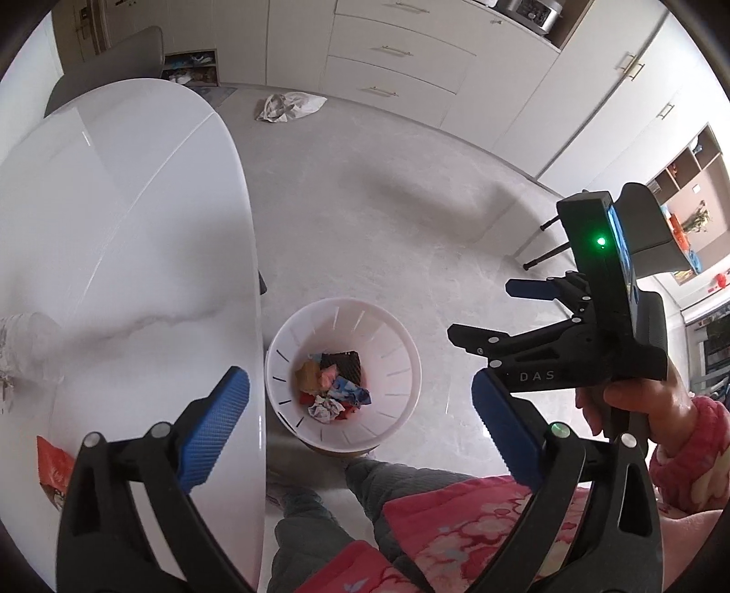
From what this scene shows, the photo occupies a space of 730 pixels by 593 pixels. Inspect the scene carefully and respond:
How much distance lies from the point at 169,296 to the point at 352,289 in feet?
2.727

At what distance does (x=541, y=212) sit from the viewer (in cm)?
146.6

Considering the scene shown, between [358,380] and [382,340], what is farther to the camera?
[358,380]

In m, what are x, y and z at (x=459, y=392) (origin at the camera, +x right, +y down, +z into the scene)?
(0.370, 0.338, 0.961)

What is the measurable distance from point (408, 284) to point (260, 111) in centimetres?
127.8

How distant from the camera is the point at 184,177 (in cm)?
23.8

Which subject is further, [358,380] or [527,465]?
[358,380]

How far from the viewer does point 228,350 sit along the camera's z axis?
194 millimetres

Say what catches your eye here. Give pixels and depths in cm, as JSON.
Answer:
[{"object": "blue wrapper", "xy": [351, 392], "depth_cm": 58.6}, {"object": "pink crumpled paper", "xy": [325, 378], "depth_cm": 58.0}, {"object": "white slotted trash bin", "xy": [392, 364], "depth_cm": 52.9}]

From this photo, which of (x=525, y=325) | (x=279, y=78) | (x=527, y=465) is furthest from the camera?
(x=279, y=78)

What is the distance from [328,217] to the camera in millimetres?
1103

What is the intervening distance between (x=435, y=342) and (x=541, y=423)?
97.2cm

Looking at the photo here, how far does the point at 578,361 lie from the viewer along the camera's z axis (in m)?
0.112

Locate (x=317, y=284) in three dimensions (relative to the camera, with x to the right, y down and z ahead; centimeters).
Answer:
(-14.6, -5.7, 99.6)

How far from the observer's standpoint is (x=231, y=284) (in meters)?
0.212

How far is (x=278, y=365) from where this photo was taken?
0.460 meters

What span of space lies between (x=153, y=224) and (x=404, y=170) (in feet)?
4.256

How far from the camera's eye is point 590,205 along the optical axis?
9.7 cm
